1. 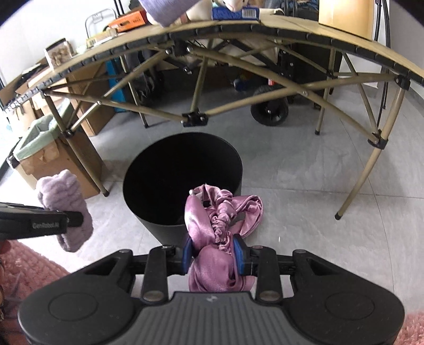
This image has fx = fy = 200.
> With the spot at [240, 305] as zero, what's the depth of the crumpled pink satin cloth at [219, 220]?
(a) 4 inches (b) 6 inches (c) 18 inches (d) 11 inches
a
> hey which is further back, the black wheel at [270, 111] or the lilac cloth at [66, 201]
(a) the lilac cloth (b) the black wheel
b
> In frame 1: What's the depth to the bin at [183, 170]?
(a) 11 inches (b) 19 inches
b
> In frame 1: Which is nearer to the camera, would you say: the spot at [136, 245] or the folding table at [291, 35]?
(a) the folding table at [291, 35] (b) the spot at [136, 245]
a
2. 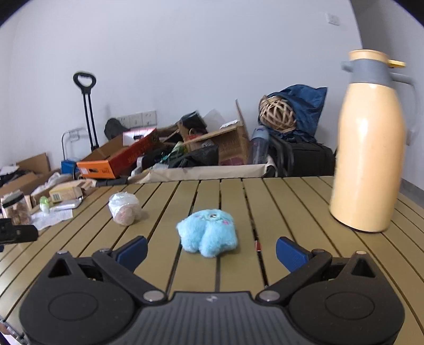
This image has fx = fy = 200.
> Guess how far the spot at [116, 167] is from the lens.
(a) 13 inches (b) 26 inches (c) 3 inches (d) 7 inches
b
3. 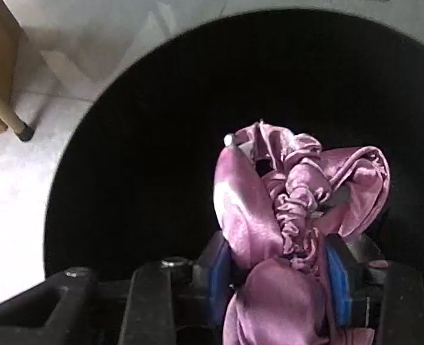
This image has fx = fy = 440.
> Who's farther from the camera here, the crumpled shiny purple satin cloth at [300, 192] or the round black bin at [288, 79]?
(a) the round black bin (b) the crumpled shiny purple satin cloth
a
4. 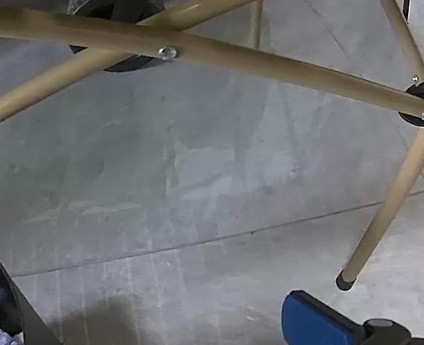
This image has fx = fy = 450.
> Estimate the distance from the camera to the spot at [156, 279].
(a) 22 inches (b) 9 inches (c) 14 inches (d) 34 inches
a
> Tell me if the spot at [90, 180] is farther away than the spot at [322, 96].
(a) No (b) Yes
a
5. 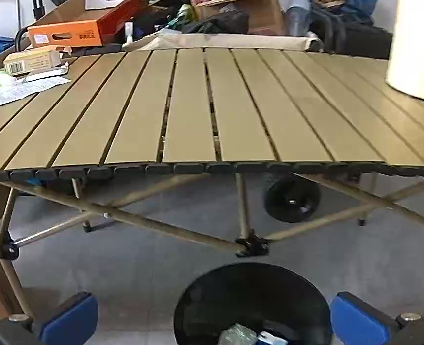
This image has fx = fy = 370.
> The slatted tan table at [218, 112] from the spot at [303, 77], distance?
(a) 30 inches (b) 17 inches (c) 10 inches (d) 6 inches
c
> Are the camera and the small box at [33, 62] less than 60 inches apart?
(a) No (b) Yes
b
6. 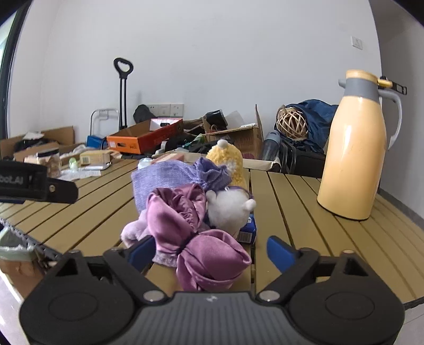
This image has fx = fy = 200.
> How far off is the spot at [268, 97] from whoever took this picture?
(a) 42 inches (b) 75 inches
a
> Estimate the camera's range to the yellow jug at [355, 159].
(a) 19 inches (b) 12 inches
b
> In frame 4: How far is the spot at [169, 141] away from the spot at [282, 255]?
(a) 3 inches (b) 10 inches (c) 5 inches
b
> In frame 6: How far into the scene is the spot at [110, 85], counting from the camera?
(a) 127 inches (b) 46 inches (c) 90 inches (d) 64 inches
b
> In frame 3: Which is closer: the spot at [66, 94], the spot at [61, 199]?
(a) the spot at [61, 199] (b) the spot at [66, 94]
a
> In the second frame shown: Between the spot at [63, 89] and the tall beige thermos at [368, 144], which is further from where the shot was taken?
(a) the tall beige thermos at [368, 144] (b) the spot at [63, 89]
b
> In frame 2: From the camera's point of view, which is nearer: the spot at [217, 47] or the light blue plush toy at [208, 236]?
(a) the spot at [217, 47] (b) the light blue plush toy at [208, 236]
b
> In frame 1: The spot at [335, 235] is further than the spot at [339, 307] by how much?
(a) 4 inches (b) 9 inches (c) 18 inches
c
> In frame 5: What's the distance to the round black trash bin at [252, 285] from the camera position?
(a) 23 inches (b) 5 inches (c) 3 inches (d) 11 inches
a
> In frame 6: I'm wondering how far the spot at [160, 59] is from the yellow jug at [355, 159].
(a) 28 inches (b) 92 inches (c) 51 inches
c
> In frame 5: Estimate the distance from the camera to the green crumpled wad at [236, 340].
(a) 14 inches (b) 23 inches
b
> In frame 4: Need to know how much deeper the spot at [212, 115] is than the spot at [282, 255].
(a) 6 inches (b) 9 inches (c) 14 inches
a
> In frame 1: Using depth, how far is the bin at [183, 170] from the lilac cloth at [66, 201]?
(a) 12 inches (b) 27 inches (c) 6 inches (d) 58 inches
a
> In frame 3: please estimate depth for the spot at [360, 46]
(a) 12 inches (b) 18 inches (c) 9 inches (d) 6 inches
c
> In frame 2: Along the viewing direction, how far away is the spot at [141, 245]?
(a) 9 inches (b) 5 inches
b
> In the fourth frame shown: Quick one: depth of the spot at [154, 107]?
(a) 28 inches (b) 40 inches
a
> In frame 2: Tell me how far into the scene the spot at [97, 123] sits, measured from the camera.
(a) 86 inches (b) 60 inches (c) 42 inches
c
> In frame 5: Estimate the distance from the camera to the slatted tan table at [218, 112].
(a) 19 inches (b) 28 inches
a
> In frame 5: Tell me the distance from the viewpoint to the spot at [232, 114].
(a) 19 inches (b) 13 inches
a
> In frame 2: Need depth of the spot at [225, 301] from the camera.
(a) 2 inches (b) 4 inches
a
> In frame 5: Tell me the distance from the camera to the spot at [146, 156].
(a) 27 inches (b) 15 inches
b
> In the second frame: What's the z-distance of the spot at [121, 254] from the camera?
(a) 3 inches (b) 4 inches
b
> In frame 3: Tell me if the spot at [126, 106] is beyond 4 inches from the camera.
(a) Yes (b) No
a
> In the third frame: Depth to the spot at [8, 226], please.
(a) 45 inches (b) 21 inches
b
